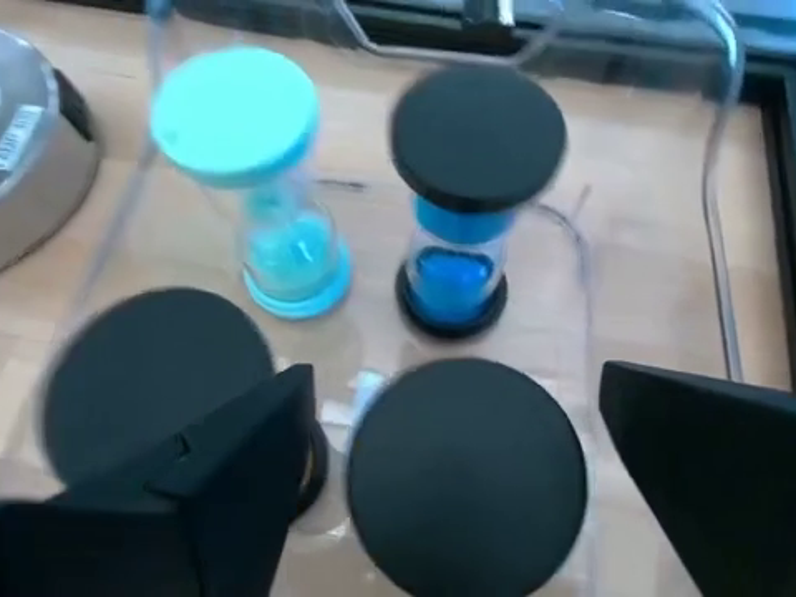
Q: With col = int(2 * x / width), which index would the teal-capped timer at pixel (241, 115) get, column 1 or column 0?
A: Column 0
Q: Which direction, left or right, do you sweep the teal-capped timer at pixel (241, 115) to get it farther from the gripper, as the camera sees it?
A: Left
Q: Rotating the picture 90 degrees counterclockwise, which would sit farther left, the blue-sand timer at pixel (476, 141) or the black-capped sand timer at pixel (465, 456)?
A: The blue-sand timer
